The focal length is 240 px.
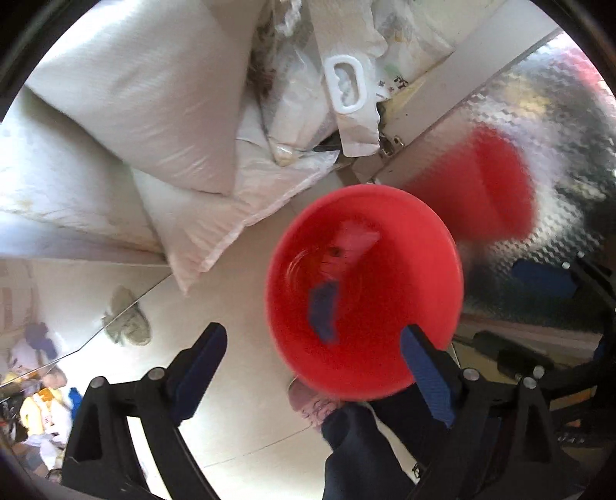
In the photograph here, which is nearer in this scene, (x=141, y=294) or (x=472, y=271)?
(x=472, y=271)

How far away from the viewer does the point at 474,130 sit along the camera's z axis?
0.17 m

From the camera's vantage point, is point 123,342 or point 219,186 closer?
point 219,186

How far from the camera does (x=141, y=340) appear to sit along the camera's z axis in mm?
382

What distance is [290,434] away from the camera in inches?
16.99

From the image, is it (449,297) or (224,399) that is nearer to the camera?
(449,297)

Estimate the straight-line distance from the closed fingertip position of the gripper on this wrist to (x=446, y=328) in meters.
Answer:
0.18

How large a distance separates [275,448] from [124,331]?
0.43 meters

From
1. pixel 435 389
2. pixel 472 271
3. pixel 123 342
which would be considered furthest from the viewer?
pixel 123 342

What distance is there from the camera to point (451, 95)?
15.4 cm

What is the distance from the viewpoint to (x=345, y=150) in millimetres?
308

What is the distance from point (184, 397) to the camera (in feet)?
0.21

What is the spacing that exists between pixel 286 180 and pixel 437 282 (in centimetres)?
23.5

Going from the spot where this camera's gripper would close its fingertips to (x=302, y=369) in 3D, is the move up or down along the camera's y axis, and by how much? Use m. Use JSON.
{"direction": "down", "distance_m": 0.067}

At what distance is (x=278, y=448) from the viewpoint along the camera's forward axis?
42.3 centimetres

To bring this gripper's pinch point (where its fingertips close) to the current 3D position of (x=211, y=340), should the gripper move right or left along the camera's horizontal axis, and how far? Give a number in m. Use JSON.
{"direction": "left", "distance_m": 0.043}

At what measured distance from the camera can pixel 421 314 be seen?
0.27 meters

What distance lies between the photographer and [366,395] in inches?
7.93

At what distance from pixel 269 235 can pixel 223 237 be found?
0.15 meters

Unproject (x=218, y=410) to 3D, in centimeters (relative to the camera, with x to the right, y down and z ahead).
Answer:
(-20.1, 33.2, 40.8)

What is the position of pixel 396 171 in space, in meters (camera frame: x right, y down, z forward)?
(0.129, -0.131, 0.324)

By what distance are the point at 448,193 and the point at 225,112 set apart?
0.27 meters

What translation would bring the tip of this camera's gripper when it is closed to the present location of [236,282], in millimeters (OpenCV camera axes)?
(-140, 11, 295)

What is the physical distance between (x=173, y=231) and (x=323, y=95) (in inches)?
9.62

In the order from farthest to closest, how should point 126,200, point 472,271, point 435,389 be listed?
point 472,271
point 126,200
point 435,389

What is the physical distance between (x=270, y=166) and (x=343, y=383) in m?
0.28

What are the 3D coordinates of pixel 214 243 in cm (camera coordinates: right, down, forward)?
(-12.5, -1.9, 28.8)
